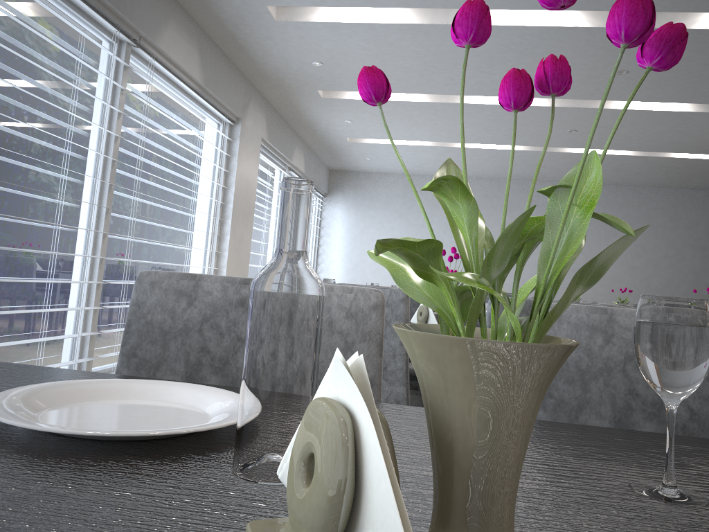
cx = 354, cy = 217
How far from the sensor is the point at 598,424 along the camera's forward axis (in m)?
0.79

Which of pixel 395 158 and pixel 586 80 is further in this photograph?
pixel 395 158

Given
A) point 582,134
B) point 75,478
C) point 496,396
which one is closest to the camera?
point 496,396

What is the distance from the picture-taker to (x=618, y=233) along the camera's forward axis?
8.94 meters

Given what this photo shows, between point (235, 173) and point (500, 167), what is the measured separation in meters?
4.33

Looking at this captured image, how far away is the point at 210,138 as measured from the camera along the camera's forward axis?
5.15m

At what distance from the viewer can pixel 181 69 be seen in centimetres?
420

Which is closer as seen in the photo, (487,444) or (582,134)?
(487,444)

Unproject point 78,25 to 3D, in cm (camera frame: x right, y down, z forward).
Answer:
(-146, -102, 324)

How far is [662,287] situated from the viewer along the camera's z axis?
28.8ft

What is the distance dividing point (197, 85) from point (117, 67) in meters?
0.96

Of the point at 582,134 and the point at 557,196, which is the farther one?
the point at 582,134

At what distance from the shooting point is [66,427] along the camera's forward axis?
0.43 m

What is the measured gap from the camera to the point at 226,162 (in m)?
5.34

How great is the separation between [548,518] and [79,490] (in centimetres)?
28

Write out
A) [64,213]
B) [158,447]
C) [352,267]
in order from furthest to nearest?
[352,267] > [64,213] > [158,447]

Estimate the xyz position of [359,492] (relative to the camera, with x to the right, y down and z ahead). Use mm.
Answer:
(2, 115, 255)

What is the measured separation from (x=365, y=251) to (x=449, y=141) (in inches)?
110

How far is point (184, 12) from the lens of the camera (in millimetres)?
4116

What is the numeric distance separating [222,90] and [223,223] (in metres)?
1.14

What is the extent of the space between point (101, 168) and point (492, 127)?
4170 millimetres

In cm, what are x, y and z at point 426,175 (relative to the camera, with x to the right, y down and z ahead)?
(110, -65, 942)

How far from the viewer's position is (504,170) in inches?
337
